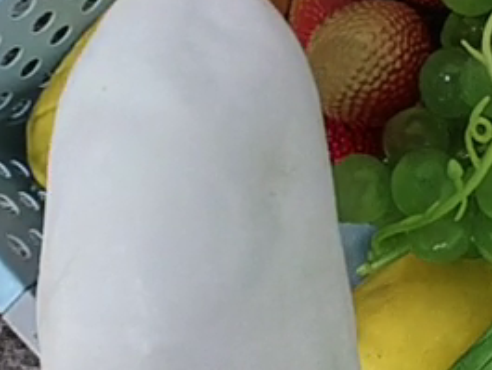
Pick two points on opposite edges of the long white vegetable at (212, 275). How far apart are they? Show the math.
Actual size ≈ 4.6 cm
Edges: (40, 286), (344, 267)
Size in the image = √((344 − 40)² + (286 − 267)²) = 305 px
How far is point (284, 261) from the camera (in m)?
0.088
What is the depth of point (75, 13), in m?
0.196
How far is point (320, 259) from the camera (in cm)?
9.2
